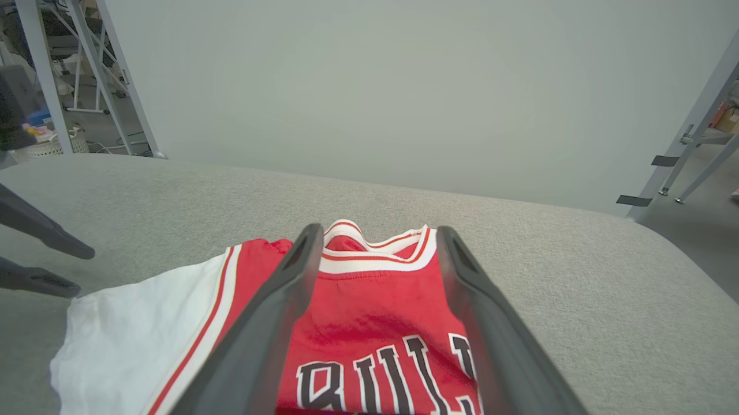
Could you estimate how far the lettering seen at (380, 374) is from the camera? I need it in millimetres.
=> 158 mm
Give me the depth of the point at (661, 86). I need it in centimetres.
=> 46 cm
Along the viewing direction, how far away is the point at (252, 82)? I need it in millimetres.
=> 609 mm
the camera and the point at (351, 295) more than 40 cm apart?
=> nope
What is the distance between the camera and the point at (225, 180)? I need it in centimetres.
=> 41 cm
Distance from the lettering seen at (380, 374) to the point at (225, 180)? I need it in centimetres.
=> 36 cm
